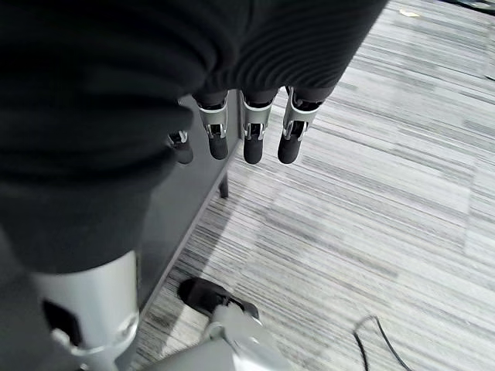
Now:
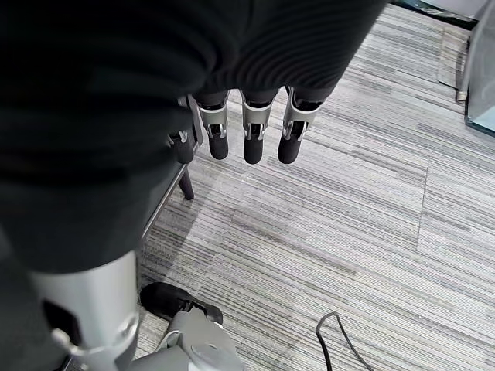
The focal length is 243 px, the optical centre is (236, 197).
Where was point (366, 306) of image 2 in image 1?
[408, 309]
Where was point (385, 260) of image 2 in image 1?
[429, 262]
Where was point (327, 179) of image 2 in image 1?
[366, 179]
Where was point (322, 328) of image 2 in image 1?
[360, 330]
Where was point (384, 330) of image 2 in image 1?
[428, 334]
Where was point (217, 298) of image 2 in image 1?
[253, 296]
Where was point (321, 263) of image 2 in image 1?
[360, 264]
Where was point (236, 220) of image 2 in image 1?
[270, 219]
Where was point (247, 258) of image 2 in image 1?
[282, 257]
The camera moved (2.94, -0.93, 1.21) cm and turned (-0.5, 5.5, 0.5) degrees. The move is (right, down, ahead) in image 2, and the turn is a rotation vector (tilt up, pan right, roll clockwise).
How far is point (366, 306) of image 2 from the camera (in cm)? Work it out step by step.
In image 1: (408, 309)
Lens distortion: small
Corrected for the turn = (408, 309) rotated by (0.5, -5.5, -0.5) degrees = (375, 299)
Shift in x = 375 − 366 = 9 px, too small to triangulate
Estimated depth ≈ 54.9 cm
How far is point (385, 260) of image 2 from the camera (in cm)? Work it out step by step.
In image 1: (429, 262)
Lens distortion: small
Corrected for the turn = (429, 262) rotated by (0.5, -5.5, -0.5) degrees = (394, 254)
Shift in x = 394 − 385 = 9 px, too small to triangulate
Estimated depth ≈ 58.9 cm
